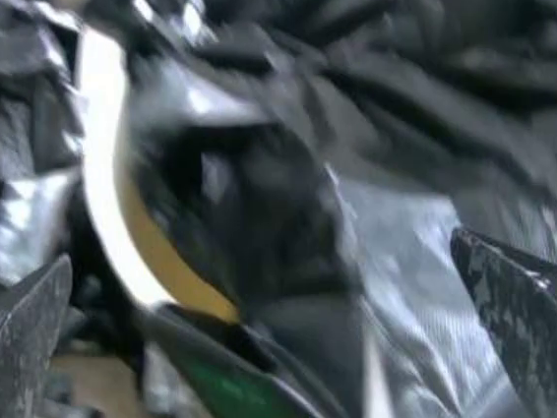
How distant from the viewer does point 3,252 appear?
50.0 centimetres

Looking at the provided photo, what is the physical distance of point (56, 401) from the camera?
549 millimetres

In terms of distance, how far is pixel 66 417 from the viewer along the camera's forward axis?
1.774 ft

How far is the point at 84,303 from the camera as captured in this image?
605 mm

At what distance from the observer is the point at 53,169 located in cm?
59.9

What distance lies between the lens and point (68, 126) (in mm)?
623

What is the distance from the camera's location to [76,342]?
61.0cm

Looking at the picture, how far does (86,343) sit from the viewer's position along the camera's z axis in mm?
620

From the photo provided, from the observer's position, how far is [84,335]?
0.614 m
